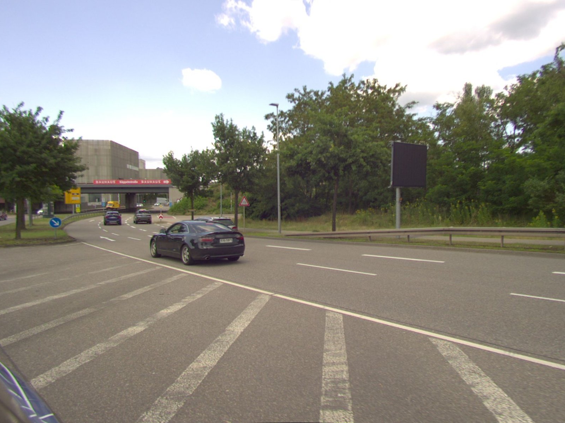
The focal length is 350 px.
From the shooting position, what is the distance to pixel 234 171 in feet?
88.2

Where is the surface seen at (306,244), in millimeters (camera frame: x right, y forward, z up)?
(1293, 18367, -1673)

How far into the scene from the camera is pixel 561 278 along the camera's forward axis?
7.75 meters

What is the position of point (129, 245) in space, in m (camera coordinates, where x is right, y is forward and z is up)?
(-7.87, 18.49, -1.72)

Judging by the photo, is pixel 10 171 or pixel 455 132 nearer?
pixel 10 171

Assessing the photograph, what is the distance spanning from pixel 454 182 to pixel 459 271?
16.3 metres

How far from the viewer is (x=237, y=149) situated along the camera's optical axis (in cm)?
2774

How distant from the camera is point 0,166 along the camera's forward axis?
18815 millimetres

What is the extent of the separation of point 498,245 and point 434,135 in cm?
1279

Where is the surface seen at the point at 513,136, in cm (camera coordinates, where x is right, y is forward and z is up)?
(1630, 2418, 516)

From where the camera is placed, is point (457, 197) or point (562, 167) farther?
point (457, 197)

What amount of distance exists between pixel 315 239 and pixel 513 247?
31.9 ft

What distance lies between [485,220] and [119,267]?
20485 mm

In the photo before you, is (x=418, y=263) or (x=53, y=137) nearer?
(x=418, y=263)

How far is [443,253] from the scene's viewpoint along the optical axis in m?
13.0

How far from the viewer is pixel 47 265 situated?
11.1 m

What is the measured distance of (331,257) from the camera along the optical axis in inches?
488

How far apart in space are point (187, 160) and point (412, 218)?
22.4m

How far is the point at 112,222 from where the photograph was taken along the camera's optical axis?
41.7 meters

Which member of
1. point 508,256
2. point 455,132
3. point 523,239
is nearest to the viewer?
point 508,256

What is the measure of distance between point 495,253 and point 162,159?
33.0m

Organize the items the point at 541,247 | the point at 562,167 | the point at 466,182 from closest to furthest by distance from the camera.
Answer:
the point at 541,247 < the point at 562,167 < the point at 466,182

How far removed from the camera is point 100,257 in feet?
42.8
